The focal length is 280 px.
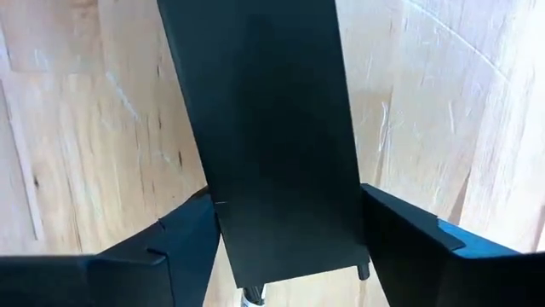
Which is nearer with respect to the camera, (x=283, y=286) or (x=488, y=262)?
(x=488, y=262)

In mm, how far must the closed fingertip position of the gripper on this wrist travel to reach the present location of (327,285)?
75

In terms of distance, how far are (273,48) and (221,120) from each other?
0.027 meters

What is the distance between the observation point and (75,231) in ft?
0.490

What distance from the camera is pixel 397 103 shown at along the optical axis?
0.417 ft

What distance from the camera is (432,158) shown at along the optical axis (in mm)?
134

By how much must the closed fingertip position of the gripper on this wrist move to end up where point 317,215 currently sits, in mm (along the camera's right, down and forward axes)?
(5, 2, -13)

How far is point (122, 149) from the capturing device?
135 mm

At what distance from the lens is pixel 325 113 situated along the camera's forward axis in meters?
0.088

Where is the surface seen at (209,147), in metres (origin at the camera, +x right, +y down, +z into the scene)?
(-0.020, -0.002, 0.089)

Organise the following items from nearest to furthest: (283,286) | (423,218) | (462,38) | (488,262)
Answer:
(488,262) < (423,218) < (462,38) < (283,286)

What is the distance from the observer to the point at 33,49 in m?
0.121

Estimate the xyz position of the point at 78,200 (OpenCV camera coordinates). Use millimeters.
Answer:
(-101, 24, 144)

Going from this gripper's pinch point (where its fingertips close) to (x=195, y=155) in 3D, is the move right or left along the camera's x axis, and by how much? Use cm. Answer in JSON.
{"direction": "left", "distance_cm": 4.8}

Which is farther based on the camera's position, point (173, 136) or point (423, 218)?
point (173, 136)

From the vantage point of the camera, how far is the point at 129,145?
134 mm

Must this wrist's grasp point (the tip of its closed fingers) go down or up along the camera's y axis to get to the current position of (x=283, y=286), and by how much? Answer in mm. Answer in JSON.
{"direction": "down", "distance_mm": 55}

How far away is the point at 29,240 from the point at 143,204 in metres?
0.071

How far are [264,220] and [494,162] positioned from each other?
4.73 inches

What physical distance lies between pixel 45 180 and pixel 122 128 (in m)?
0.052

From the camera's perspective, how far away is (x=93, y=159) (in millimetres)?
137

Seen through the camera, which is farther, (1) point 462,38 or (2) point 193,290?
(1) point 462,38

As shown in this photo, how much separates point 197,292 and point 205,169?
0.120 ft

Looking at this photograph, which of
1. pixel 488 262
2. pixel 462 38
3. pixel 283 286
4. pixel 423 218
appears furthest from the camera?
pixel 283 286

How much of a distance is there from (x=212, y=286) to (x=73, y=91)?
11.9 cm

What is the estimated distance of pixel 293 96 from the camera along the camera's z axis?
0.282ft

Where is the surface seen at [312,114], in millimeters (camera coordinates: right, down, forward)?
(12, -12, 87)
